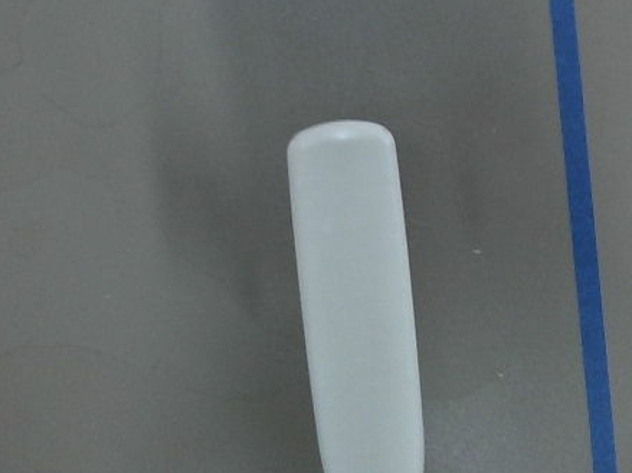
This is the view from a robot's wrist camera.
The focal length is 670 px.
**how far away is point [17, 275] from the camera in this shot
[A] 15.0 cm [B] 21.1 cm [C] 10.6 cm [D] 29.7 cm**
[D] 29.7 cm

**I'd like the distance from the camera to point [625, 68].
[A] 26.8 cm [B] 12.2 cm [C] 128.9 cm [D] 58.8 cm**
[A] 26.8 cm

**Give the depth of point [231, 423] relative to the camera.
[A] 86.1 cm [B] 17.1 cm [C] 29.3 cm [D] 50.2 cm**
[C] 29.3 cm

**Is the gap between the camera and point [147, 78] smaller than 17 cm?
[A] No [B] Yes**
[A] No

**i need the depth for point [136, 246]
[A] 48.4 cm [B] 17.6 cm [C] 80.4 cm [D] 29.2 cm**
[D] 29.2 cm

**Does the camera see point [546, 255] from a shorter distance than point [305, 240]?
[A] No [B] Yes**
[A] No

